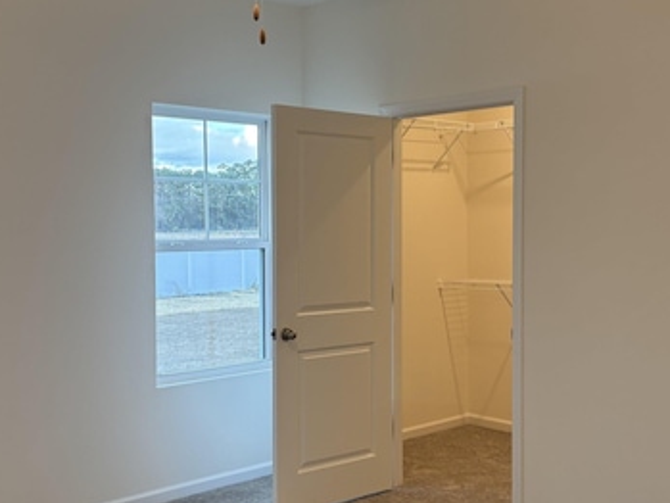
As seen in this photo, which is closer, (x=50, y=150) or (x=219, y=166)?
(x=50, y=150)

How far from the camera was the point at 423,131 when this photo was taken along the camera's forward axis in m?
5.71

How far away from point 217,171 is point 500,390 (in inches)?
101

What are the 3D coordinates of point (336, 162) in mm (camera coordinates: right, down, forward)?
(9, -453, 4354)

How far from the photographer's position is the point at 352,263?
4.44 meters

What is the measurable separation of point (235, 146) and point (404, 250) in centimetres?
145

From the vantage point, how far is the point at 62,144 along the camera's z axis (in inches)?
158

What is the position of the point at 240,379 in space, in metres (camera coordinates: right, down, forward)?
(-0.52, 0.71, 4.74)

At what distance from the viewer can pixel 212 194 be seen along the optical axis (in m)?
4.71

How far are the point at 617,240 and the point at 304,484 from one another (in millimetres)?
1879

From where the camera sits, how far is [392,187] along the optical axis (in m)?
4.64

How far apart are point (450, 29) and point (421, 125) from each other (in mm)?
1411

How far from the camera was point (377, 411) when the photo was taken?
180 inches

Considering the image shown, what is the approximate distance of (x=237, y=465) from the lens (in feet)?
15.5

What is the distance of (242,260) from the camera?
4865mm

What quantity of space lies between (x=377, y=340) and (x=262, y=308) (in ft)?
2.62

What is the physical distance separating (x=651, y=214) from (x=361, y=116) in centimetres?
157

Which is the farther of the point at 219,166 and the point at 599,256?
the point at 219,166

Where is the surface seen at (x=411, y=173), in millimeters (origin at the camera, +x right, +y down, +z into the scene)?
(506, -512, 5665)

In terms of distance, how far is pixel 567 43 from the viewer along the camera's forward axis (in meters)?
3.84
